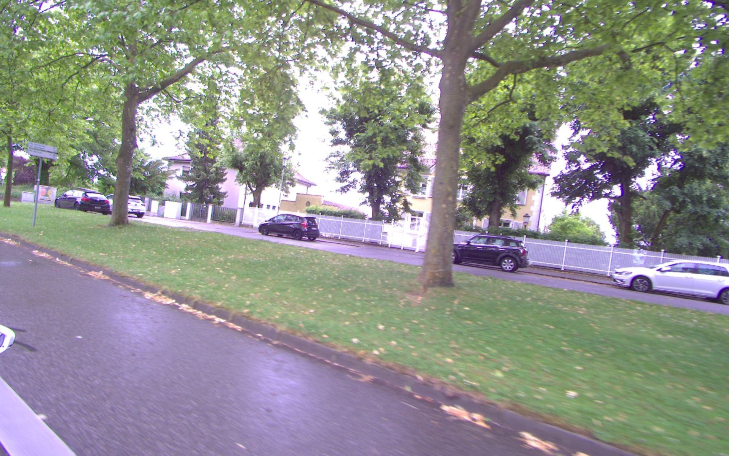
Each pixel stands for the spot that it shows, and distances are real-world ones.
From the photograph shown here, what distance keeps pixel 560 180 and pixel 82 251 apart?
24.6m

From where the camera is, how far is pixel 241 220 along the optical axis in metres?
31.4

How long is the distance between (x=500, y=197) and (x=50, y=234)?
2206 centimetres

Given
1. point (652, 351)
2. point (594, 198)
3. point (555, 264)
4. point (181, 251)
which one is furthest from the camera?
point (594, 198)

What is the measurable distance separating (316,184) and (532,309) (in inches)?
1832

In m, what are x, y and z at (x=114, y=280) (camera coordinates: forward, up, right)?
(7.85, -0.85, -5.28)

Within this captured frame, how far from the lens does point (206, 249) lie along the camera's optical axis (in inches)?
471

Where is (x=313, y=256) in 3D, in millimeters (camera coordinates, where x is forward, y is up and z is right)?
(12530, -587, -1778)

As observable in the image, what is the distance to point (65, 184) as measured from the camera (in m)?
42.6

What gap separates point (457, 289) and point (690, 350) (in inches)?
149

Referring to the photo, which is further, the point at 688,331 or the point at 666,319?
the point at 666,319

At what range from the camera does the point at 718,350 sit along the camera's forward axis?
587 cm

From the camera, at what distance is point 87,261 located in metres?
8.83

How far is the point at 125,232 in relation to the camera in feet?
46.4

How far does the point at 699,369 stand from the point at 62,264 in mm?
12288

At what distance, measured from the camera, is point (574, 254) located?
20.6 meters

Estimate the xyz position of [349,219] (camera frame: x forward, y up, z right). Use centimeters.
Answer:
(2689, 128, -119)

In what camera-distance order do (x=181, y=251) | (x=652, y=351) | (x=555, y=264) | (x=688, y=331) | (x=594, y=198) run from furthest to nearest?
(x=594, y=198), (x=555, y=264), (x=181, y=251), (x=688, y=331), (x=652, y=351)

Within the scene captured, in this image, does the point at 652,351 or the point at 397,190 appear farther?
the point at 397,190

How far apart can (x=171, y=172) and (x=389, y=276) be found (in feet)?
132

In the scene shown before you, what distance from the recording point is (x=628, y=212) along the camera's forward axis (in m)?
20.9

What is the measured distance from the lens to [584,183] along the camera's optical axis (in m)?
22.9

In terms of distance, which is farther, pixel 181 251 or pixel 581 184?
pixel 581 184
